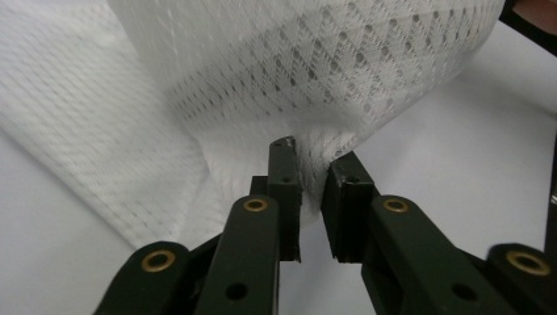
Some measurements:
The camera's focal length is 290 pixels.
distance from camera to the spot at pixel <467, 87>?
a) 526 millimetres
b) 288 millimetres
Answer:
b
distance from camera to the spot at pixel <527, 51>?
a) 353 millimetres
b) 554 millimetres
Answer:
a
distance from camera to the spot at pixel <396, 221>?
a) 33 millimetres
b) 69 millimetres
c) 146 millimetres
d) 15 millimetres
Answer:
b
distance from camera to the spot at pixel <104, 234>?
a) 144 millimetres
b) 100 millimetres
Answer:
a
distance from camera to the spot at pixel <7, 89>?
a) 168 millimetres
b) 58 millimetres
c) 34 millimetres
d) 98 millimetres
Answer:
a
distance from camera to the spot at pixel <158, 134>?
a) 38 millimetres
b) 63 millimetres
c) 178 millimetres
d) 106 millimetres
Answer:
c
